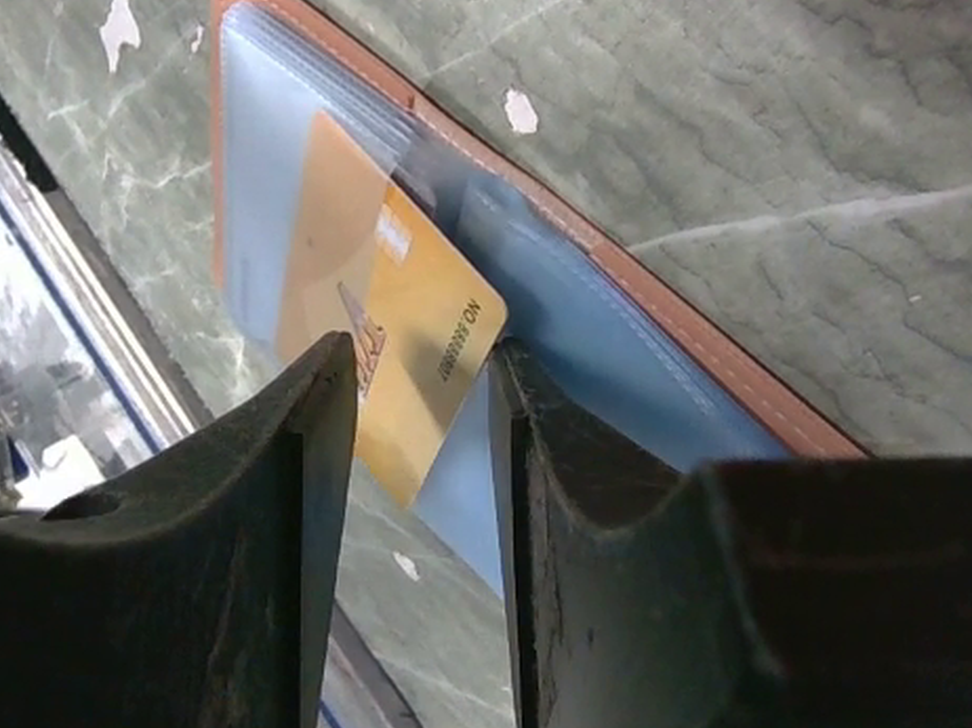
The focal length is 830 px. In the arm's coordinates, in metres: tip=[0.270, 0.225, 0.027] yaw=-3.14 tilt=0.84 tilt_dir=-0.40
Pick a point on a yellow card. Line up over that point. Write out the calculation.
Yellow card: at (379, 276)
Where the gripper would land: (448, 334)
Error right in the image: about -0.019 m
Error up in the image: about 0.003 m
Image right, in the arm's axes = (cos(yaw), sin(yaw)) = (cos(-3.14), sin(-3.14)) = (-1.000, -0.002)
Image up, in the arm's axes = (-sin(yaw), cos(yaw)) = (0.002, -1.000)
Move = error right * image right + error up * image up = -0.019 * (-1.000, -0.002) + 0.003 * (0.002, -1.000) = (0.019, -0.003) m
Goal = tip + move = (0.270, 0.225) + (0.019, -0.003) = (0.289, 0.222) m
Length of the move = sqrt(0.019^2 + (-0.003)^2) = 0.019 m
Lined up before the move (within 0.02 m)? 0.019 < 0.02, so yes
